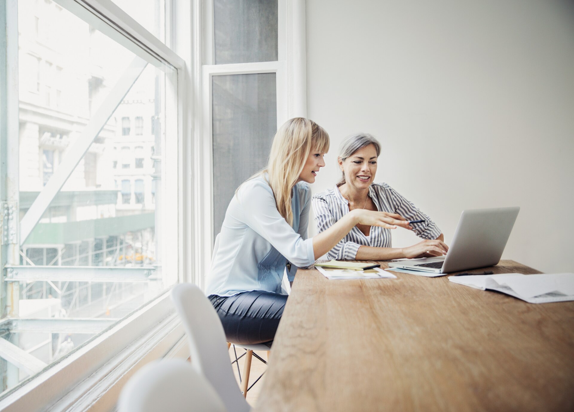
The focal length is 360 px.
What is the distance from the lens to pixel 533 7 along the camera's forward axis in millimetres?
2477

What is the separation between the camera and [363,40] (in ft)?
8.48

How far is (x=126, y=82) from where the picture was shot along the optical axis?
6.72ft

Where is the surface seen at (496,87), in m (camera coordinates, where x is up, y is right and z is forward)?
(0.82, 1.45, 2.51)

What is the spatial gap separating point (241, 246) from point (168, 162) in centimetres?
132

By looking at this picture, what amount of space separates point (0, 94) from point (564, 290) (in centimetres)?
190

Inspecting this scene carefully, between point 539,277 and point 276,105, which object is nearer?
point 539,277

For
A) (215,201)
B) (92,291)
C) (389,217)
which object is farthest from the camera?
(215,201)

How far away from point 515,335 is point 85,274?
1708 millimetres

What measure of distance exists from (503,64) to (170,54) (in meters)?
2.29

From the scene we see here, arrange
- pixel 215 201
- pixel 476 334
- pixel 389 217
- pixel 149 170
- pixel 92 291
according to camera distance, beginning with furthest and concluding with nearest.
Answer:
pixel 215 201
pixel 149 170
pixel 92 291
pixel 389 217
pixel 476 334

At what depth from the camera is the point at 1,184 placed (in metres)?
1.24

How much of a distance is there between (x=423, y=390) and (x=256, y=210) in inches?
39.6

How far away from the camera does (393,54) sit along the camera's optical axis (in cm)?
256

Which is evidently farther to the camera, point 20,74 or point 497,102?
point 497,102

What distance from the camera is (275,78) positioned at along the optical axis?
2.71m

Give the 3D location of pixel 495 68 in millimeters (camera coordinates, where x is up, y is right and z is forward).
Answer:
(947, 1438, 2504)

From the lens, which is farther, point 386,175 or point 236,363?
point 386,175

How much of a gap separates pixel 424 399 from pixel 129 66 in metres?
2.19

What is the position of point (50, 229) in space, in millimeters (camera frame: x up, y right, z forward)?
(-96, -975, 1498)

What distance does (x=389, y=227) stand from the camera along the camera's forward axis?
140 centimetres

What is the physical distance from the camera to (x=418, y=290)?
3.73 ft

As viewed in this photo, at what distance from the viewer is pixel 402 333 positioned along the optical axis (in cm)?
78
